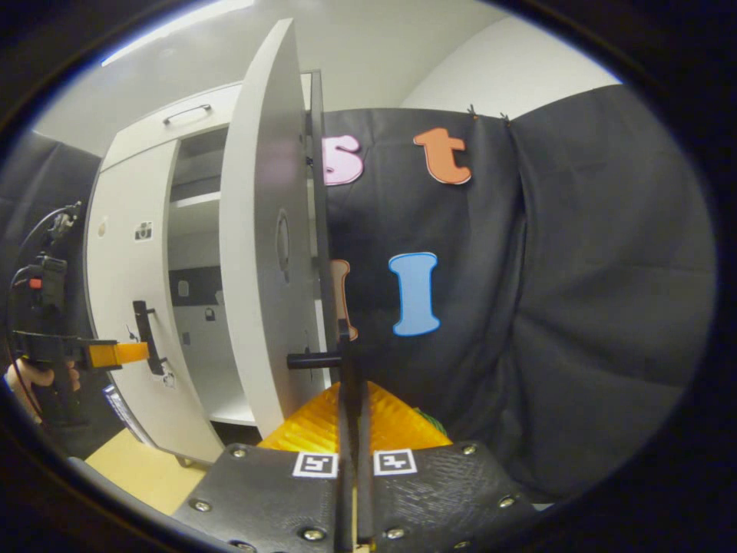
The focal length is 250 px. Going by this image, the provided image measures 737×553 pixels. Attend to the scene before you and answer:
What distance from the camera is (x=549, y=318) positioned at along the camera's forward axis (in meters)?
0.542

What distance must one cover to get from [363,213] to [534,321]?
61.8 centimetres

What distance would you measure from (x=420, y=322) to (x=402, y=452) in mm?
658

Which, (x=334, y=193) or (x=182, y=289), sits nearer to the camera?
(x=182, y=289)

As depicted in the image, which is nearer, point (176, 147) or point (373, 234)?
point (176, 147)

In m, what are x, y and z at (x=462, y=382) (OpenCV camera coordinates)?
(0.324, 0.399, 0.720)

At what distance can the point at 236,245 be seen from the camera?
9.1 centimetres

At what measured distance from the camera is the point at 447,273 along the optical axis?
680 mm

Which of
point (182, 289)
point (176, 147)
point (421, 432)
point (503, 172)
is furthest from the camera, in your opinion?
point (503, 172)

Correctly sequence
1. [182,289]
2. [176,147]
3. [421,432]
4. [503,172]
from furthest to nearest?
[503,172], [182,289], [176,147], [421,432]

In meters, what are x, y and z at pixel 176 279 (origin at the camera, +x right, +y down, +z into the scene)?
(-0.524, 0.007, 0.525)

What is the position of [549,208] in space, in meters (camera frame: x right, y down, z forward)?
(0.525, -0.224, 0.546)

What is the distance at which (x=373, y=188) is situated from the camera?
679mm

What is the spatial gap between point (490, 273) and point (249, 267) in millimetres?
684

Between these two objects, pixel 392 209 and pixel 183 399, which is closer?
pixel 183 399

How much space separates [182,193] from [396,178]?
61.5 cm

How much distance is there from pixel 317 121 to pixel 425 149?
50.2cm

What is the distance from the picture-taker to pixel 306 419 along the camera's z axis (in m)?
0.090

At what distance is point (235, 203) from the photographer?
0.295 ft

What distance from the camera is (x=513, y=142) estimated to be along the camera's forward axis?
0.618 metres

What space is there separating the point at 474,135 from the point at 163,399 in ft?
3.673

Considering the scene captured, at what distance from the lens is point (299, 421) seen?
0.089 metres

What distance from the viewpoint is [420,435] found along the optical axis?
7.9 centimetres
